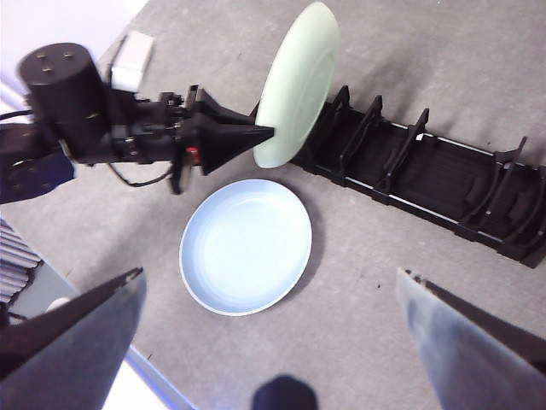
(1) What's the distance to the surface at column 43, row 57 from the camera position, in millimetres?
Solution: Depth: 326 mm.
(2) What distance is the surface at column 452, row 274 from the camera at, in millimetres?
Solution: Approximately 464 mm.
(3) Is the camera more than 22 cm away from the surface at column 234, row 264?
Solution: yes
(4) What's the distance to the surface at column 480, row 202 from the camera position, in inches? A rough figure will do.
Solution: It's 18 in away.
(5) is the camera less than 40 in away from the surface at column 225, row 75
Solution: yes
